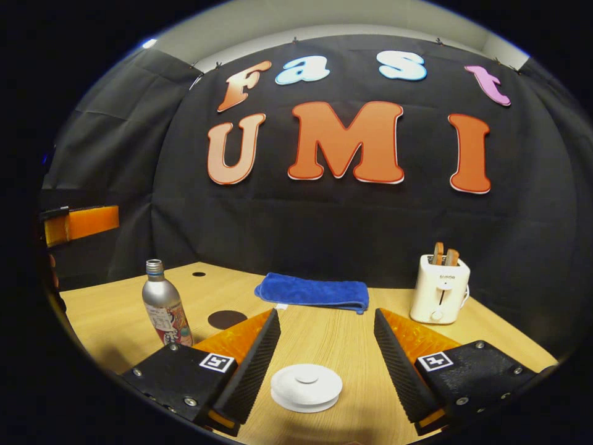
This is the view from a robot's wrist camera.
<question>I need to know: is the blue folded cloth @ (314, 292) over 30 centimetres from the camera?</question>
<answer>Yes</answer>
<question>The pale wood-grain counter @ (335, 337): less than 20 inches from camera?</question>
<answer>Yes</answer>
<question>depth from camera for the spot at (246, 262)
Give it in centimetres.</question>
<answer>About 73.5 centimetres</answer>
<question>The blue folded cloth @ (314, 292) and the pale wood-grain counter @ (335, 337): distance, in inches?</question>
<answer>About 8.3 inches</answer>
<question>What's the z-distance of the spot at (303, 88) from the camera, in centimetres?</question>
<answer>About 56.6 centimetres</answer>
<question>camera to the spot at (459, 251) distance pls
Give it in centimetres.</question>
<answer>About 45.3 centimetres</answer>
